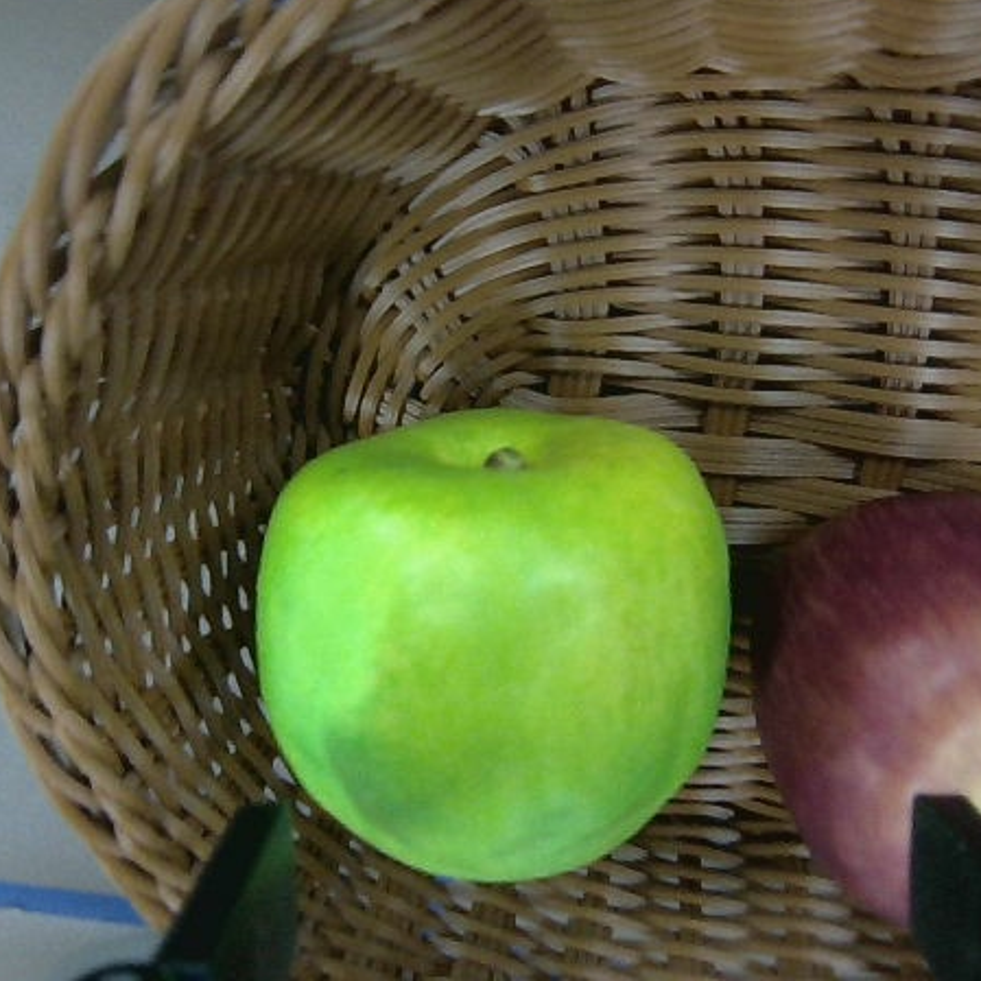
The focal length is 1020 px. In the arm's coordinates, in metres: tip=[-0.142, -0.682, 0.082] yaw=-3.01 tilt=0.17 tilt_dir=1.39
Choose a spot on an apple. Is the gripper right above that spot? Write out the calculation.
Apple: at (494, 586)
Spot straight below the gripper: (594, 810)
Offset right in the image ≈ -0.015 m
Offset up in the image ≈ 0.038 m
Image right, in the arm's axes = (cos(yaw), sin(yaw)) = (cos(-3.01), sin(-3.01)) = (-0.991, -0.131)
Image up, in the arm's axes = (-sin(yaw), cos(yaw)) = (0.131, -0.991)
Move = offset right × image right + offset up × image up = -0.015 × (-0.991, -0.131) + 0.038 × (0.131, -0.991) = (0.020, -0.036) m
New position = tip + move = (-0.142, -0.682) + (0.020, -0.036) = (-0.122, -0.718) m
Length of the move = √(0.020² + (-0.036)²) = 0.041 m
Lined up (within 0.02 m)? 0.041 ≥ 0.02, so no
